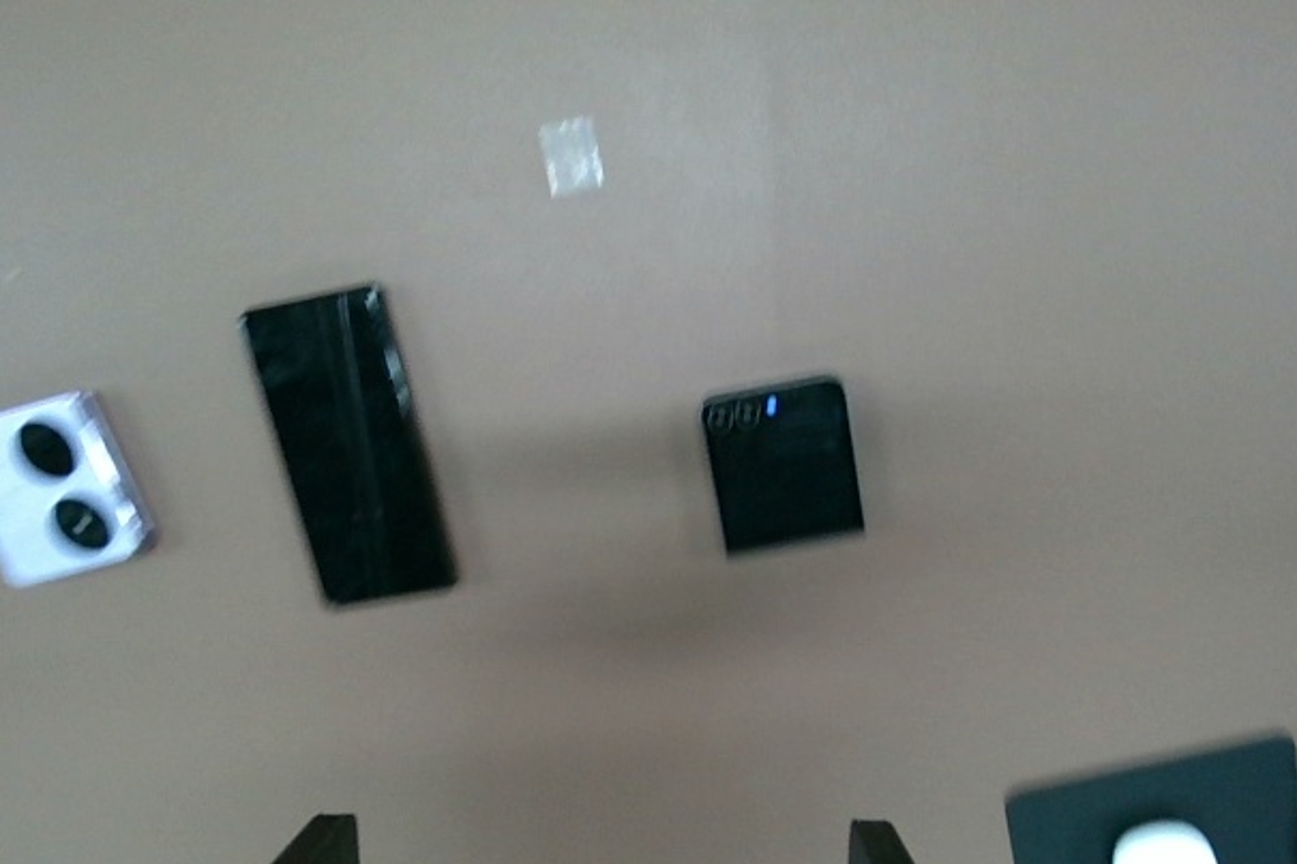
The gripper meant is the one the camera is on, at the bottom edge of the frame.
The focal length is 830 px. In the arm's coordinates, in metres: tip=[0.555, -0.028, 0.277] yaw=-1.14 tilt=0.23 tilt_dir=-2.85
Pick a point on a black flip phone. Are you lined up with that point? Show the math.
Black flip phone: pixel (785, 464)
Spot straight below the gripper: (654, 480)
Offset right in the picture ≈ 0.066 m
Offset up in the picture ≈ 0.009 m
Picture right, in the arm's axes = (cos(yaw), sin(yaw)) = (cos(-1.14), sin(-1.14)) = (0.418, -0.909)
Picture up, in the arm's axes = (-sin(yaw), cos(yaw)) = (0.909, 0.418)
Move = offset right · picture right + offset up · picture up = 0.066 · (0.418, -0.909) + 0.009 · (0.909, 0.418) = (0.036, -0.056) m
Goal = tip + move = (0.555, -0.028) + (0.036, -0.056) = (0.591, -0.084) m
Length of the move = √(0.036² + (-0.056)²) = 0.067 m
Lined up (within 0.02 m)? 0.067 ≥ 0.02, so no
